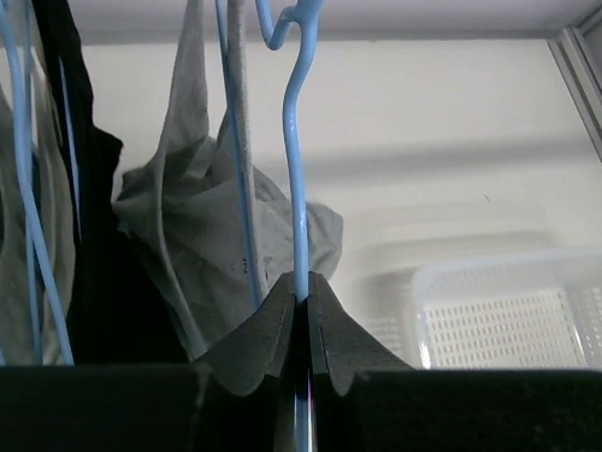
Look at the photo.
**How far is the spot at (564, 146) located from the spot at (143, 64)? (Unit: cm)**
68.1

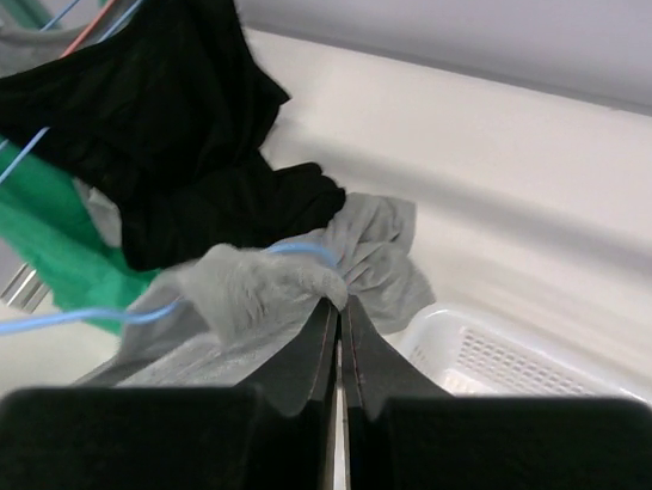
**How far is the spot at (297, 14) located from the spot at (38, 463)? (Unit: cm)**
87.7

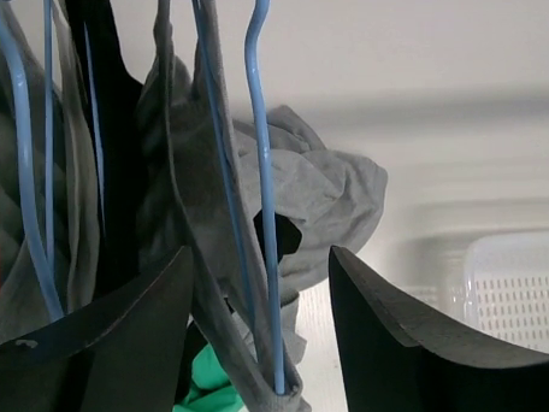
**How far is the spot at (414, 43) located from the spot at (362, 7)? (Unit: cm)**
8.3

